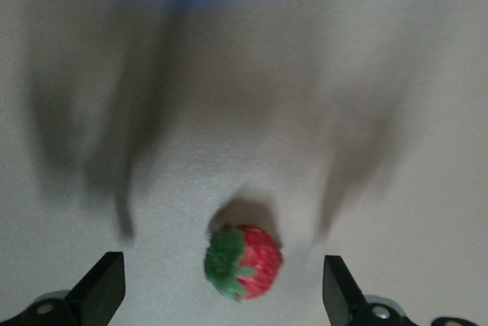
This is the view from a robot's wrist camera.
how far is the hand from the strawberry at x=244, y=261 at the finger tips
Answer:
Close to 2.7cm.
